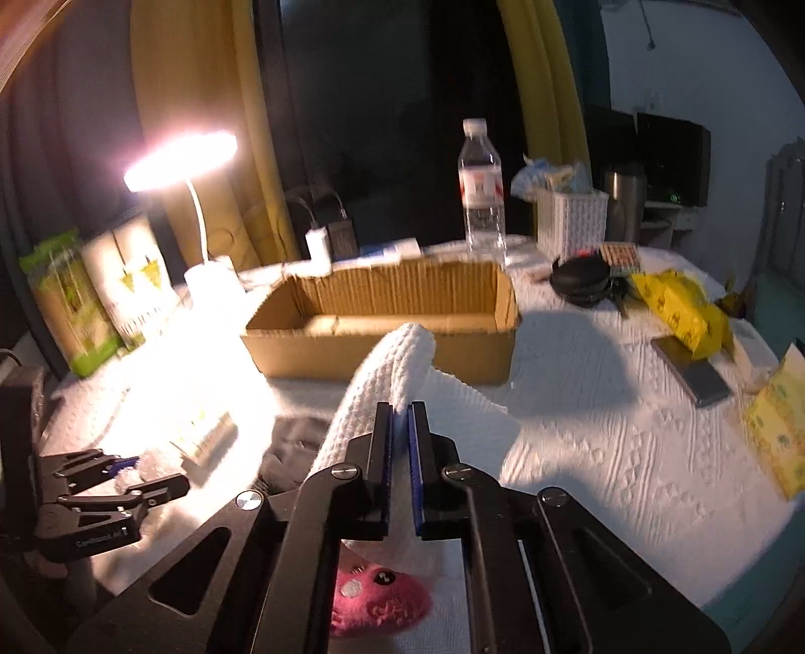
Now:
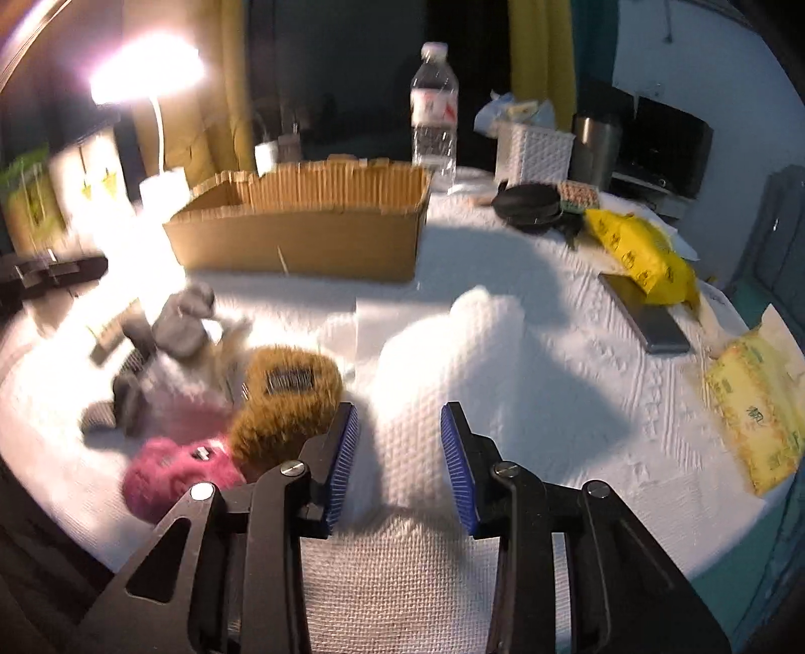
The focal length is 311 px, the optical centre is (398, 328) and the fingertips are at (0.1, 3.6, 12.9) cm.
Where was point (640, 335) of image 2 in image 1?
[690, 392]
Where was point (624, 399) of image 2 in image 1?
[684, 454]
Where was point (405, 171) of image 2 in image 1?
[477, 265]
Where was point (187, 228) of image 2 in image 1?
[270, 342]
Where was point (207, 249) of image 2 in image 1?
[295, 363]
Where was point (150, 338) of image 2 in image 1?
[281, 475]
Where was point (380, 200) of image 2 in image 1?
[454, 294]
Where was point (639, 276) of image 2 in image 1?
[684, 336]
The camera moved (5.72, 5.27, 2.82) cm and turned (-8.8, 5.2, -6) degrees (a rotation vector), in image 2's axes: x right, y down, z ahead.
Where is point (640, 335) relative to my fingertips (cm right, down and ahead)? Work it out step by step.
Match in image 1: (690, 392)
Lens distortion: too large to triangulate
Estimated depth ≈ 19.3 cm
Right of the camera ≈ 19.5 cm
Down from the camera ≈ 0.5 cm
From the fingertips = (right, down, depth) - fingertips = (19.5, 0.5, 19.3) - (0.1, 3.6, 12.9) = (19.4, -3.1, 6.4) cm
Between the fingers? no
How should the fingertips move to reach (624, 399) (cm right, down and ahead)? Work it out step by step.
Match in image 1: (684, 454)
Lens distortion: too large to triangulate
Estimated depth ≈ 15.9 cm
Right of the camera ≈ 14.7 cm
Down from the camera ≈ 4.6 cm
From the fingertips = (right, down, depth) - fingertips = (14.7, 4.6, 15.9) - (0.1, 3.6, 12.9) = (14.6, 1.0, 3.0) cm
Between the fingers? no
